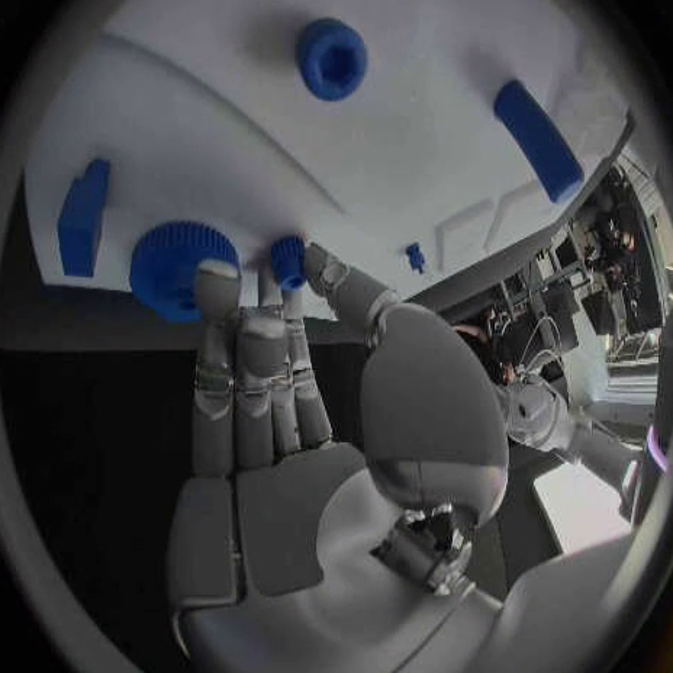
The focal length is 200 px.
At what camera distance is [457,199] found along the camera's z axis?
0.360 ft

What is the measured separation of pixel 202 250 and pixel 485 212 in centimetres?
19.6

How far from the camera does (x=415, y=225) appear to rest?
12.9 centimetres

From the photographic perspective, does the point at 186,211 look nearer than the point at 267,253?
Yes

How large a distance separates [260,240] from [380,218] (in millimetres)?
74

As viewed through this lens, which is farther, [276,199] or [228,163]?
[276,199]

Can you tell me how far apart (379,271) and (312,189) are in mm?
117

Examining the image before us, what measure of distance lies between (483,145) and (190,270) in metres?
0.159

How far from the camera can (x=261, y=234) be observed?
0.315 ft

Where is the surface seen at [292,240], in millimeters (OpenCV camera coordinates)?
(-25, -44, 106)

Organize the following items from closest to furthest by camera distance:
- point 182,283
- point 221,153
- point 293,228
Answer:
point 221,153
point 182,283
point 293,228

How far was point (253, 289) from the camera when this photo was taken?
140 mm

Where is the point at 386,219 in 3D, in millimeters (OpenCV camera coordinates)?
(33, -61, 116)

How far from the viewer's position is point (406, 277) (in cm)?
22.5

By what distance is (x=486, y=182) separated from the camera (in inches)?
3.70

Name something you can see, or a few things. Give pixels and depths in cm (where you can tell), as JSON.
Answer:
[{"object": "small blue round peg", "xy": [287, 257], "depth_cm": 10.5}, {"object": "block", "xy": [83, 216]}, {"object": "long bar", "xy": [537, 138]}, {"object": "blue toothed wheel", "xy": [171, 263], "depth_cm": 6.9}]

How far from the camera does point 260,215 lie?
0.084 m

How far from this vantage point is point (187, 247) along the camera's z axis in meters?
0.067
